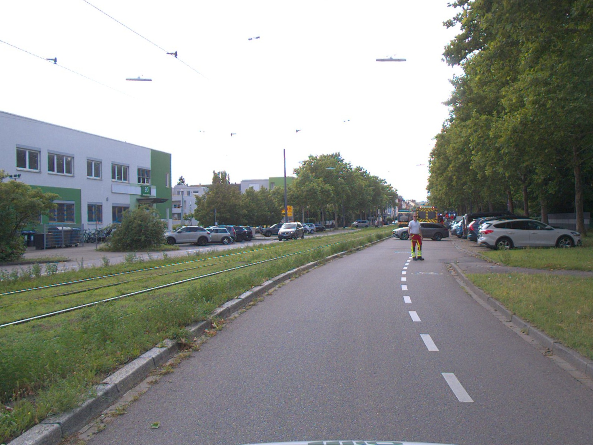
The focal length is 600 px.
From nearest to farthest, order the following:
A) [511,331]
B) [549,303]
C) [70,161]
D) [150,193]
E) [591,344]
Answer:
[591,344]
[511,331]
[549,303]
[70,161]
[150,193]

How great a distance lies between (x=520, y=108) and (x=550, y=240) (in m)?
6.44

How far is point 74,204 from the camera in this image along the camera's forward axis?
51671mm

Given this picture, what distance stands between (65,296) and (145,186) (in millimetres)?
51854

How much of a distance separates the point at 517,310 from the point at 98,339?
596 centimetres

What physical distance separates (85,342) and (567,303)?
23.0 ft

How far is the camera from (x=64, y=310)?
11250mm

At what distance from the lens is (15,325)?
9.57 m

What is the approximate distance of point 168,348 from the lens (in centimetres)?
675

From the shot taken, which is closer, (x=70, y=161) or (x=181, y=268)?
(x=181, y=268)

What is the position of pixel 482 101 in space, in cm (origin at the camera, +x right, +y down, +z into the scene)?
(1149, -711, 3639)

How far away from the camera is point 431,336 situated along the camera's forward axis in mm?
7742

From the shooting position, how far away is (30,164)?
48504 millimetres

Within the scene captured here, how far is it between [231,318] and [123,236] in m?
32.2

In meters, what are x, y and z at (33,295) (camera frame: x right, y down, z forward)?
(-5.99, 1.58, 13.94)

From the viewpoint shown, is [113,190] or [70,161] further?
[113,190]

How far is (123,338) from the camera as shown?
22.1ft

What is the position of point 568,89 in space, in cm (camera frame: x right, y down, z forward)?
(1169, -544, 2519)

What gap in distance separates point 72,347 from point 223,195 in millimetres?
69770

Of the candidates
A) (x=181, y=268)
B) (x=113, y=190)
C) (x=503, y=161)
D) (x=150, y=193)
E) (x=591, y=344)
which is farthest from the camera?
(x=150, y=193)

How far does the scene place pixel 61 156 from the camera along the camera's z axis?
50178 mm

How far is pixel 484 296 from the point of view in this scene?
11.5 metres

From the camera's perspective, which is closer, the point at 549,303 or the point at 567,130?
the point at 549,303
